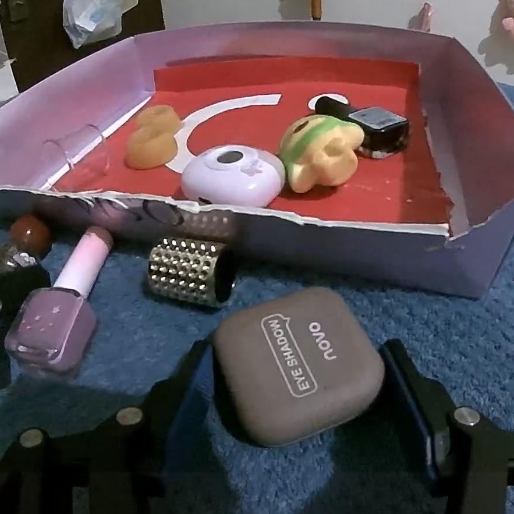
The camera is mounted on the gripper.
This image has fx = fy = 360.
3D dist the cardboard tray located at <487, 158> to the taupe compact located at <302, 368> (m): 0.129
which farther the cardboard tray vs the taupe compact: cardboard tray
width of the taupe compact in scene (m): 0.046
